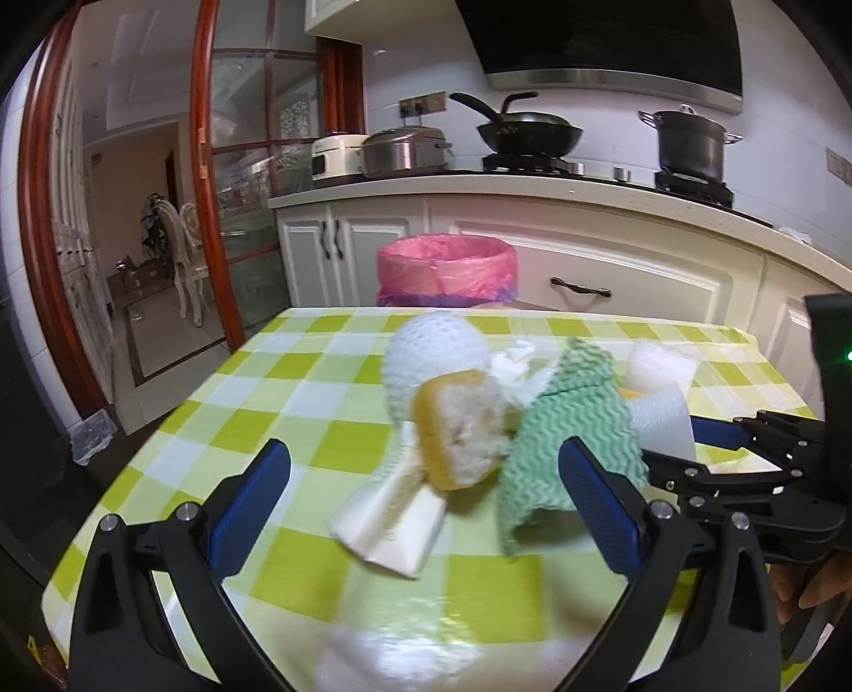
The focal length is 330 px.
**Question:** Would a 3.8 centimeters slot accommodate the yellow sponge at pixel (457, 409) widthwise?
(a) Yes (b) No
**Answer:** b

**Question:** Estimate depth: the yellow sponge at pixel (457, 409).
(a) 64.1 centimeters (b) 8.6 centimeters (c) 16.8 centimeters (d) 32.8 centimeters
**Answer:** c

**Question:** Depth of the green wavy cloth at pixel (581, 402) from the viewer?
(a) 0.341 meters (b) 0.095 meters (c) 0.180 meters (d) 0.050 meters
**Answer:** c

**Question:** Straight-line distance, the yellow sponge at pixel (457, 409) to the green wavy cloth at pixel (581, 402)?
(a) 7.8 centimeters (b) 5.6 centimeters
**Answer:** a

